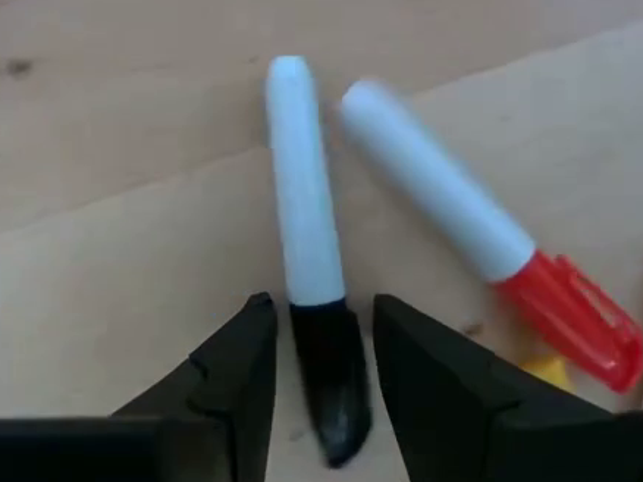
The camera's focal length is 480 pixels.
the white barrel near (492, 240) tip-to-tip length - 4.9 centimeters
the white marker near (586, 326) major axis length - 8.6 centimeters
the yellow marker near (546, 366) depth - 10.4 centimeters
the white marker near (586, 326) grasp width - 1.2 centimeters
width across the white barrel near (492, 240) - 1.1 centimeters
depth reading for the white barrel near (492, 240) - 9.4 centimeters
